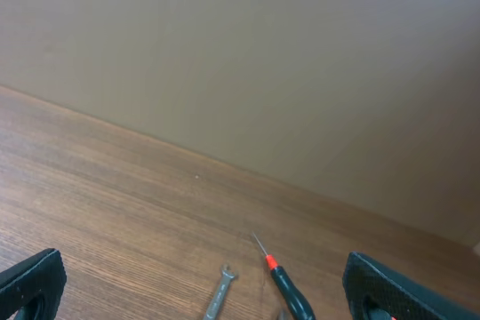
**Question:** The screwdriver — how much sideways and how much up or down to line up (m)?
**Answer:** right by 0.103 meters / down by 0.208 meters

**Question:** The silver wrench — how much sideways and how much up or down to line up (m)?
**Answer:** right by 0.029 meters / down by 0.199 meters

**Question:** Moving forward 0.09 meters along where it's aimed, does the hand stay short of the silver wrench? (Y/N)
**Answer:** Y

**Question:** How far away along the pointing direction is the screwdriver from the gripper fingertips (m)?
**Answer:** 0.156 meters

